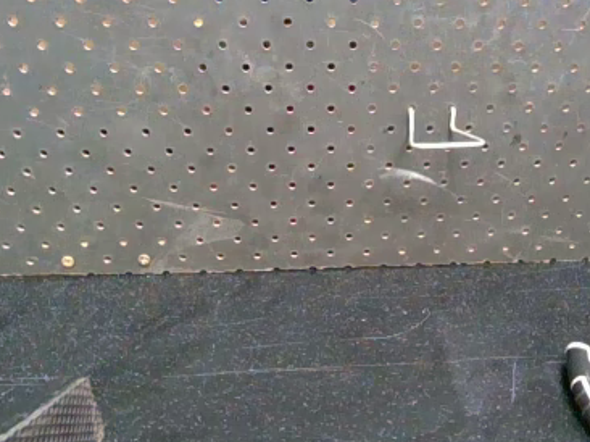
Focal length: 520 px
Q1. need to line the fingers up with the pegboard near (120,100), which way, left or right?
A1. left

Q2. Suppose you drive the end effector forward by 0.1 m. Would you still come up short of the pegboard near (120,100)?
A2. yes

